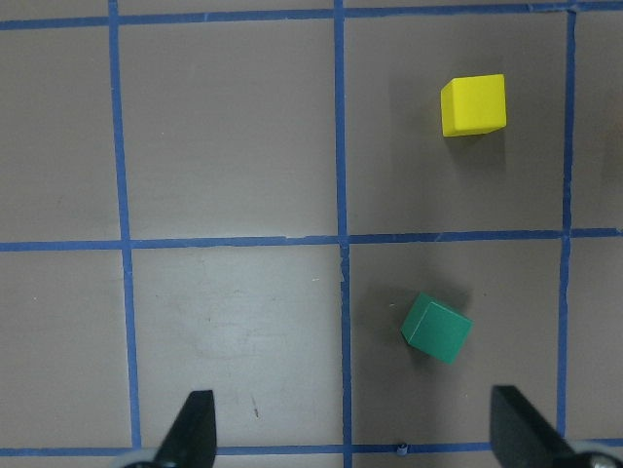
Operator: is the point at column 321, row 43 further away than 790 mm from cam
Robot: no
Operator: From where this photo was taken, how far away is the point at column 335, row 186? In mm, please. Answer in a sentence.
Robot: Along the camera's viewing axis, the point at column 335, row 186 is 490 mm out.
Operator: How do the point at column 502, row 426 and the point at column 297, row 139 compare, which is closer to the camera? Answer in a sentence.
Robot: Looking at the point at column 502, row 426 and the point at column 297, row 139, the camera sits closer to the point at column 502, row 426.
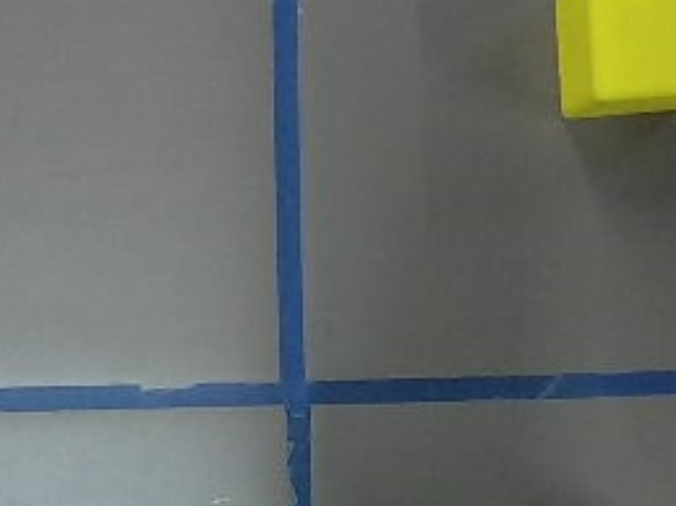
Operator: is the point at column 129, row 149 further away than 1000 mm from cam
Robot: no
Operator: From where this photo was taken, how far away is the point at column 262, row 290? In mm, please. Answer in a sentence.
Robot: Along the camera's viewing axis, the point at column 262, row 290 is 492 mm out.
